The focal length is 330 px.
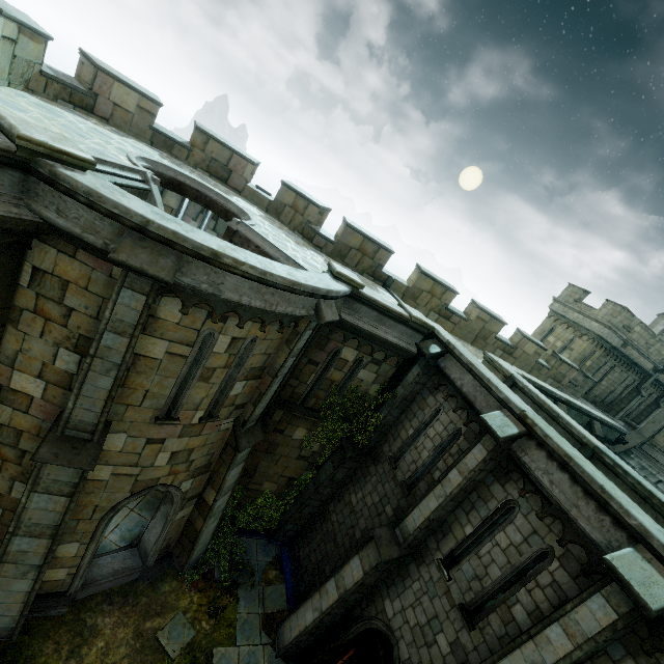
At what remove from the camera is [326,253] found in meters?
12.7

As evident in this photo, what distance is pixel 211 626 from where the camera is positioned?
9.95m

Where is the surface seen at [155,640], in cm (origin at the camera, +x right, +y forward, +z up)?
(-489, 917, -853)

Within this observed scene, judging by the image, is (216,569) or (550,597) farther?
(216,569)

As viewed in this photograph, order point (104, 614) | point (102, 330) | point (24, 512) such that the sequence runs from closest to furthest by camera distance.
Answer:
point (102, 330)
point (24, 512)
point (104, 614)

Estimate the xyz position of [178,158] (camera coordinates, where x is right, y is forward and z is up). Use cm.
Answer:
(-578, 1254, 656)

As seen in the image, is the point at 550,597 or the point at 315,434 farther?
the point at 315,434

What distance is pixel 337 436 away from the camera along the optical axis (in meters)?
12.2

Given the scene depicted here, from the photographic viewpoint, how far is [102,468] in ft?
24.4

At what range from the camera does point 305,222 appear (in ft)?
42.0

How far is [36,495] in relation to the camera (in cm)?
663

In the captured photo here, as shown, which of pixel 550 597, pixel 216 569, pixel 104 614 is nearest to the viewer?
pixel 550 597

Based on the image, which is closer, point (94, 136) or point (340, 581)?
point (94, 136)

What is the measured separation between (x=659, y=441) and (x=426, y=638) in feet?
57.5

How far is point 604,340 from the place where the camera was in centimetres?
2077

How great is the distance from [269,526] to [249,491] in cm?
208

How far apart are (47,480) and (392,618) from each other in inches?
345

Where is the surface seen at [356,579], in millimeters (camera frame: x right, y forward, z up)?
(674, 9180, -6842)

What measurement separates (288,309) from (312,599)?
905 centimetres

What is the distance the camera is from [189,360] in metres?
6.82

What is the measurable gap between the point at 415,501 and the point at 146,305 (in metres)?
8.63

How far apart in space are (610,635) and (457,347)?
6.44 m

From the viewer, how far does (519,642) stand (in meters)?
5.99
